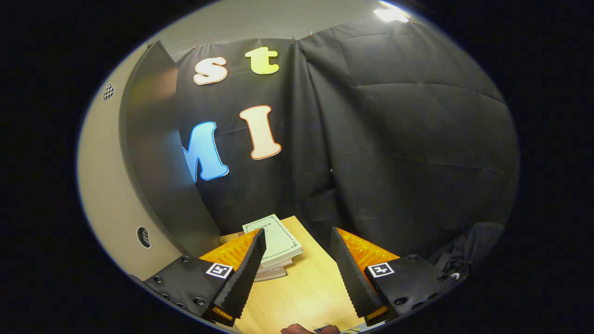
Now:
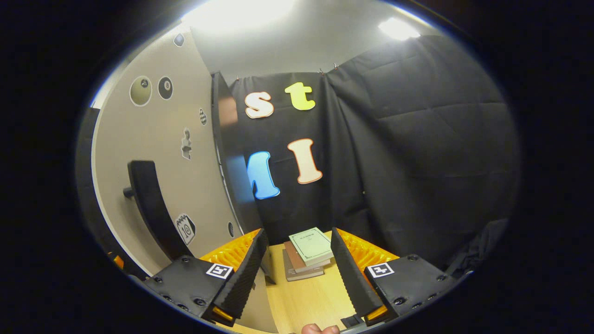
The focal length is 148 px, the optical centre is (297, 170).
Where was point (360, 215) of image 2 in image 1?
[327, 197]
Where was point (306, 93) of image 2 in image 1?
[270, 57]
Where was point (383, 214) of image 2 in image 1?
[354, 198]
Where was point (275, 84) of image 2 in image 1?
[236, 49]
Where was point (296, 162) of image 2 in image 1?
[249, 133]
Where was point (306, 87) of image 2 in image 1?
[271, 51]
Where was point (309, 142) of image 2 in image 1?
[266, 109]
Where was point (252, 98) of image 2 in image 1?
[204, 63]
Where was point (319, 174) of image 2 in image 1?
[277, 148]
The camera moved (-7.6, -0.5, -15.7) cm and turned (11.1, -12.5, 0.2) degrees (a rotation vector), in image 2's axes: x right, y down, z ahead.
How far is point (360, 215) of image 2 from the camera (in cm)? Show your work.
Same point in image 1: (327, 197)
Lens distortion: too large to triangulate
Estimated depth: about 94.7 cm
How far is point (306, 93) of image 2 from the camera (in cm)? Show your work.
Same point in image 1: (270, 57)
Lens distortion: too large to triangulate
Estimated depth: about 98.2 cm
